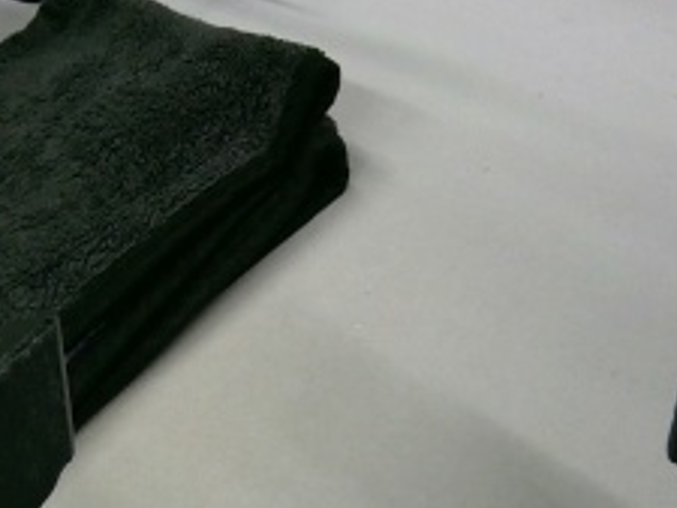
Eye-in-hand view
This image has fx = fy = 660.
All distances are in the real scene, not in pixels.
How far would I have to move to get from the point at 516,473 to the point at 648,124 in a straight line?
10.9 cm

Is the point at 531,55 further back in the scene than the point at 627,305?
Yes

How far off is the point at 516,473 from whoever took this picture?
13.5 cm

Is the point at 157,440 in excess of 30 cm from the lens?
No

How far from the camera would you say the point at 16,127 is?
21.0 cm

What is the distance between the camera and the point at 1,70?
23.4 cm

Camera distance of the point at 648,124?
18.8 cm

